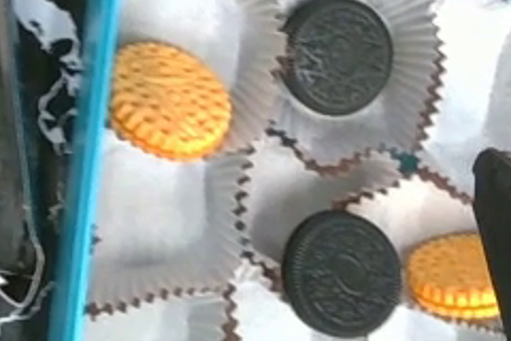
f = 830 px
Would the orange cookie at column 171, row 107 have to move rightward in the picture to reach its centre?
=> yes
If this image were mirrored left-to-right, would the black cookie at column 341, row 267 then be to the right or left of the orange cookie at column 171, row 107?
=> left
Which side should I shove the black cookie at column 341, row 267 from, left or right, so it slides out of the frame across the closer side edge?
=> left
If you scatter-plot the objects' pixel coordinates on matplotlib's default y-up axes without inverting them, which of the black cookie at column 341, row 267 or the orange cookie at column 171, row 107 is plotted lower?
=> the orange cookie
